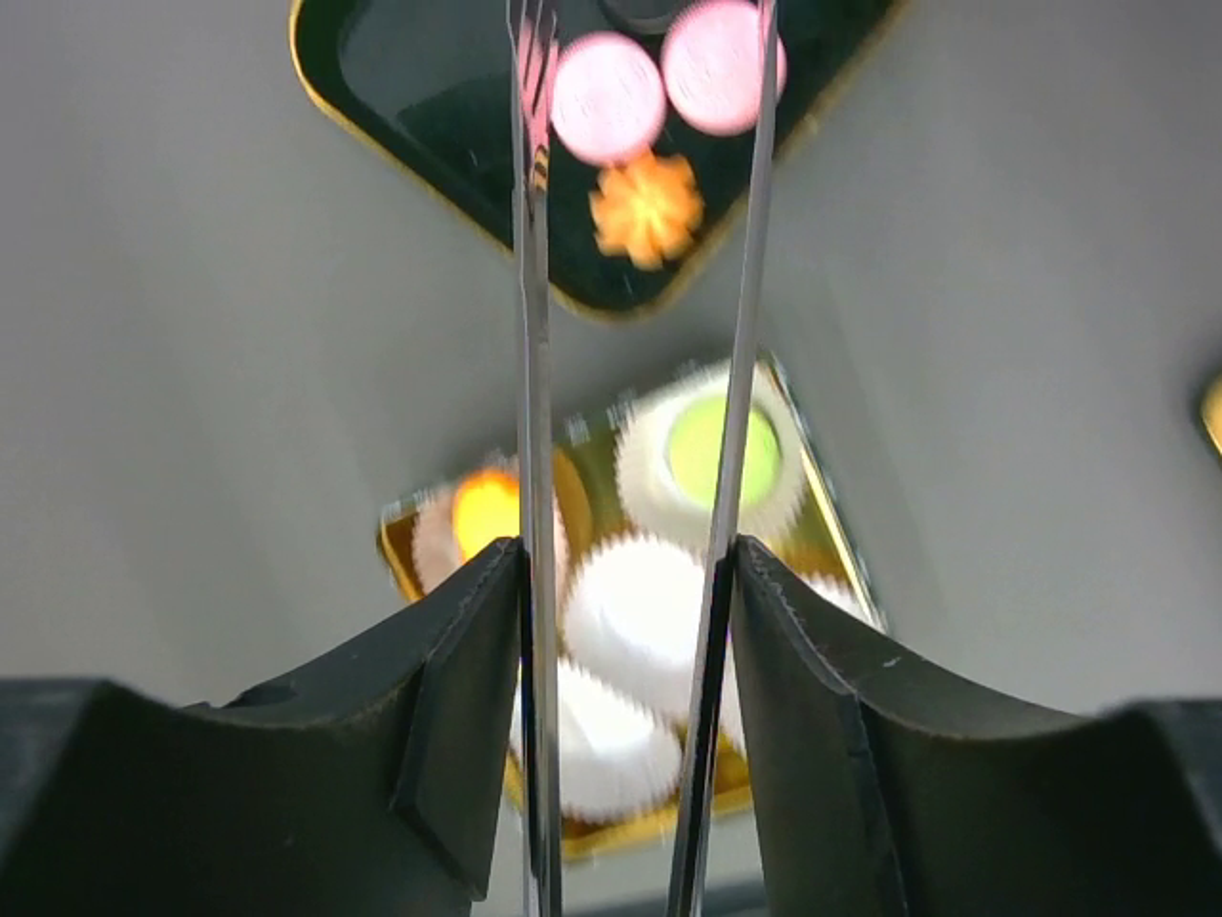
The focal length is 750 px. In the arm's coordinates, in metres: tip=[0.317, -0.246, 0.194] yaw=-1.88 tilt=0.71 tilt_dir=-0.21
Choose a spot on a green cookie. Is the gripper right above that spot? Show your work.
Green cookie: pixel (724, 446)
Going straight down, the gripper lands at: (662, 448)
Offset right in the picture ≈ 0.024 m
Offset up in the picture ≈ 0.000 m
Picture right, in the arm's axes = (cos(yaw), sin(yaw)) = (cos(-1.88), sin(-1.88)) = (-0.304, -0.953)
Picture up, in the arm's axes = (-sin(yaw), cos(yaw)) = (0.953, -0.304)
Move = offset right · picture right + offset up · picture up = 0.024 · (-0.304, -0.953) + 0.000 · (0.953, -0.304) = (-0.007, -0.023) m
Goal = tip + move = (0.317, -0.246) + (-0.007, -0.023) = (0.310, -0.269) m
Distance to move = √((-0.007)² + (-0.023)²) = 0.024 m
Lined up (within 0.02 m)? 0.024 ≥ 0.02, so no
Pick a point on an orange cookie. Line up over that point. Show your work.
Orange cookie: pixel (485, 512)
Going straight down, the gripper lands at: (662, 448)
Offset right in the picture ≈ -0.071 m
Offset up in the picture ≈ -0.027 m
Picture right, in the arm's axes = (cos(yaw), sin(yaw)) = (cos(-1.88), sin(-1.88)) = (-0.304, -0.953)
Picture up, in the arm's axes = (-sin(yaw), cos(yaw)) = (0.953, -0.304)
Move = offset right · picture right + offset up · picture up = -0.071 · (-0.304, -0.953) + (-0.027) · (0.953, -0.304) = (-0.004, 0.076) m
Goal = tip + move = (0.317, -0.246) + (-0.004, 0.076) = (0.313, -0.170) m
Distance to move = √((-0.004)² + 0.076²) = 0.076 m
Lined up before the move (within 0.02 m)? 0.076 ≥ 0.02, so no
